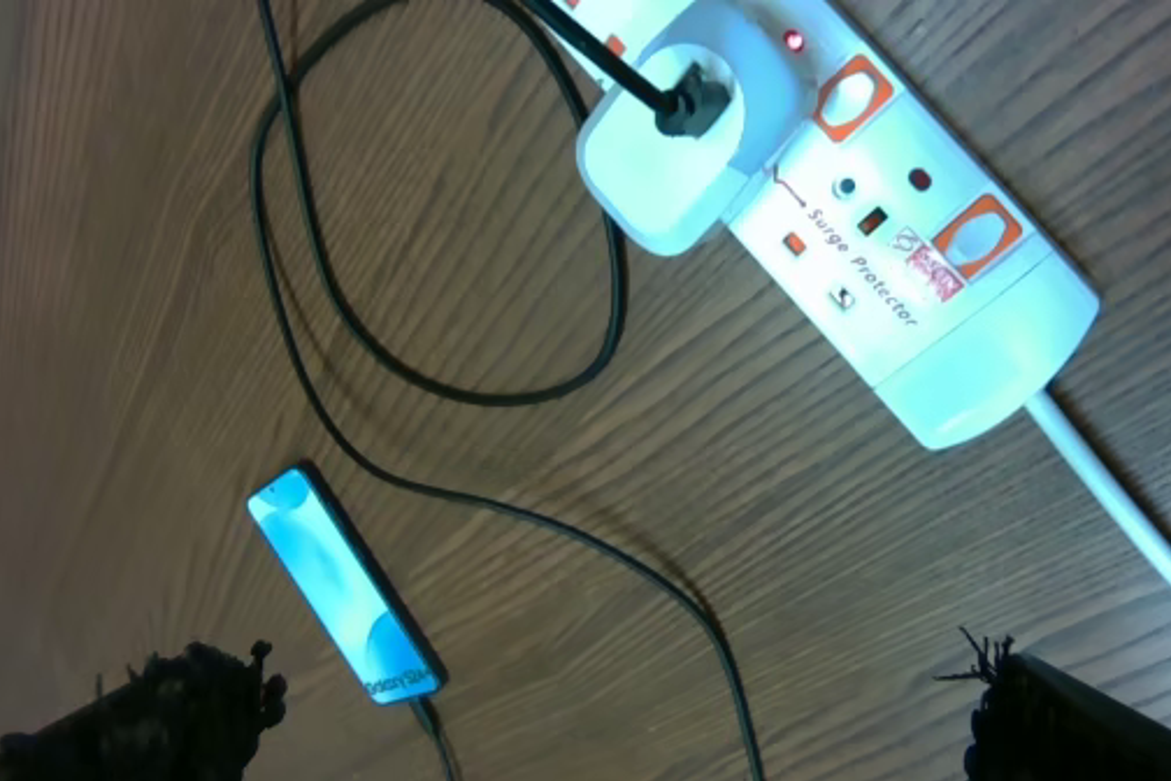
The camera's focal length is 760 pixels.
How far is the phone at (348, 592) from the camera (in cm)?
45.7
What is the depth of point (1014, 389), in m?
0.221
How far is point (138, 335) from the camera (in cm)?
47.5
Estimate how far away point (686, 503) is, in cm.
32.5
